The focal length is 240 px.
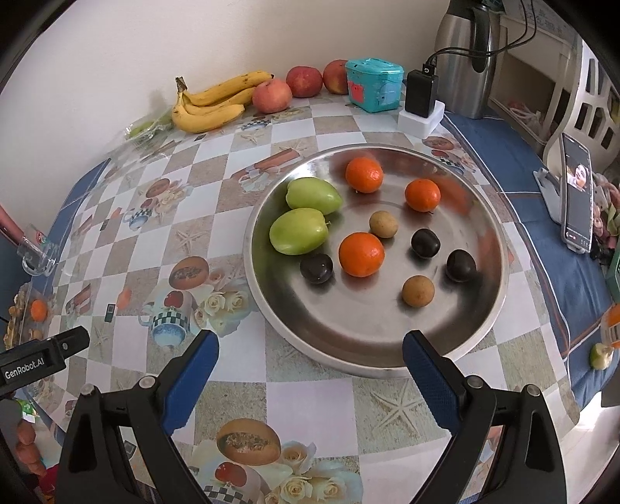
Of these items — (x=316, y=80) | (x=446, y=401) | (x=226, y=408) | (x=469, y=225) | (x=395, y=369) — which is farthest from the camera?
(x=316, y=80)

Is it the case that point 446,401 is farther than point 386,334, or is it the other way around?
point 386,334

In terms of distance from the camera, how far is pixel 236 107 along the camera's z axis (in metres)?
0.353

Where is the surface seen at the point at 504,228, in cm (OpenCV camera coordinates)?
(22.0, -4.3, 19.8)

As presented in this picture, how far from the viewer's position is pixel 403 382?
153 mm

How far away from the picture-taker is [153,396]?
5.7 centimetres

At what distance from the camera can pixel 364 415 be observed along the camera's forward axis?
14.5 cm

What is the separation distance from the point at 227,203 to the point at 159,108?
0.460 m

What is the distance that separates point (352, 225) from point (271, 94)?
0.293 metres

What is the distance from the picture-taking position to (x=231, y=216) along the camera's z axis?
0.256 meters

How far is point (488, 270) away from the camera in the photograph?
165 mm

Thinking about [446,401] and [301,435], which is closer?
[446,401]

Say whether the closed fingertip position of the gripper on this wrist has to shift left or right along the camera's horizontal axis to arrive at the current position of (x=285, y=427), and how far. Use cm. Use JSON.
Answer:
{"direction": "left", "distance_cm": 1.9}

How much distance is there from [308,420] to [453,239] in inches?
8.14

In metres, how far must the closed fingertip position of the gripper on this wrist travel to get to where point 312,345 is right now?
0.024

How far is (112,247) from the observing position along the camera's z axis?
275 millimetres

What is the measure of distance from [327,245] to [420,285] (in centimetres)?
9.2

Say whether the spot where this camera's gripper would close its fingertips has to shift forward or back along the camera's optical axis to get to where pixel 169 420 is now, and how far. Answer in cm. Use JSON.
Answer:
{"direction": "back", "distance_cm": 7.6}

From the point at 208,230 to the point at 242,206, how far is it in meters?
0.047

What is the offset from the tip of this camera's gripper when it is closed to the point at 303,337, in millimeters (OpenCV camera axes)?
(-5, 11, 25)

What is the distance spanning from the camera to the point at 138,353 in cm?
19.1

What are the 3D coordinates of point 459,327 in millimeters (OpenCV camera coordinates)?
(117, 47, 154)

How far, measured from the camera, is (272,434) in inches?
5.70

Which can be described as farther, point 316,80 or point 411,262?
point 316,80

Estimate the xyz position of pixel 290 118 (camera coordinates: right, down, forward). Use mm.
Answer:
(-30, -248, 343)

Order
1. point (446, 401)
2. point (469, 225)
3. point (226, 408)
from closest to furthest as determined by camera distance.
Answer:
1. point (446, 401)
2. point (226, 408)
3. point (469, 225)

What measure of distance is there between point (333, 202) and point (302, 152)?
0.404 feet
